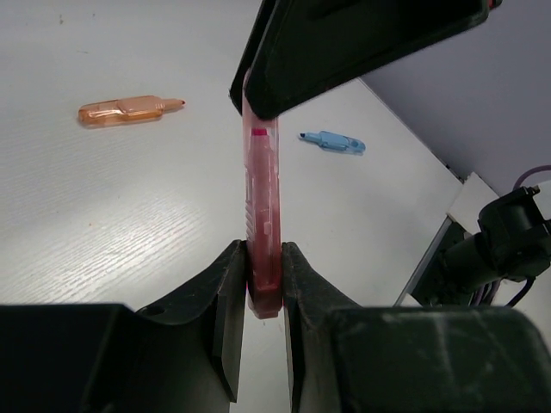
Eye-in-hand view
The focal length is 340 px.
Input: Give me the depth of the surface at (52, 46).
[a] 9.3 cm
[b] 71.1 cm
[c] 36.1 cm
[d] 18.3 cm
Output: c
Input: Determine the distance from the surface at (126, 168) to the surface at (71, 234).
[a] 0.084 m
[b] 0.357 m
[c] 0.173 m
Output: a
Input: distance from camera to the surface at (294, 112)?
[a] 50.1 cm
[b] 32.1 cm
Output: a
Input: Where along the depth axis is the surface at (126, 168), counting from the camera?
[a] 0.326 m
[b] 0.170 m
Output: a
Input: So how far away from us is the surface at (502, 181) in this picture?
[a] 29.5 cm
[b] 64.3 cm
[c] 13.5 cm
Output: b
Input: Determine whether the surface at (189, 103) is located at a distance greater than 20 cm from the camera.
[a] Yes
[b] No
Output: a
